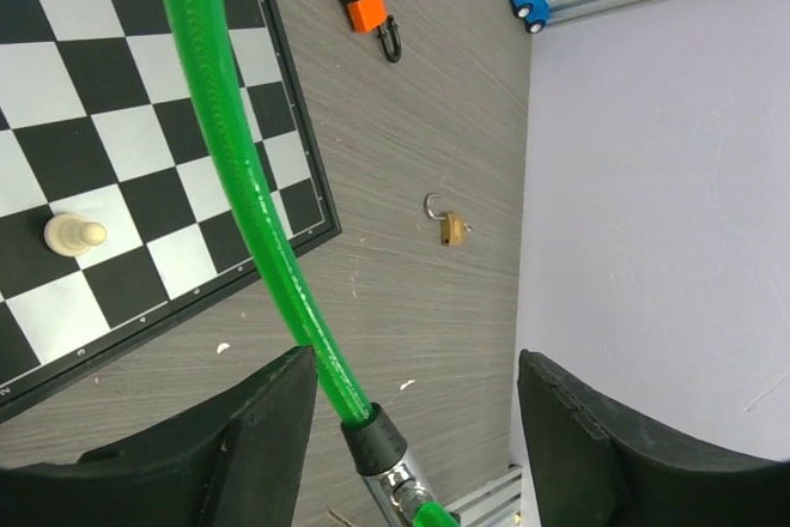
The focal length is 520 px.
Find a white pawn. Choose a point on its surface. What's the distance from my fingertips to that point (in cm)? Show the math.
Where the fingertips would meet: pixel (415, 352), depth ≈ 14.9 cm
White pawn: pixel (76, 234), depth ≈ 24.4 cm
Forward = object depth - fingertip depth = 24.4 - 14.9 = 9.5 cm
Right of the fingertips ≈ -16.4 cm
Down from the fingertips ≈ -4.4 cm
Straight-line distance = sqrt(forward^2 + right^2 + down^2) = sqrt(9.5^2 + (-16.4)^2 + (-4.4)^2) = 19.5 cm
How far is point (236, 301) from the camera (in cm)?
36.8
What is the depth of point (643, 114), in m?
0.75
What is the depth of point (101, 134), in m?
0.27
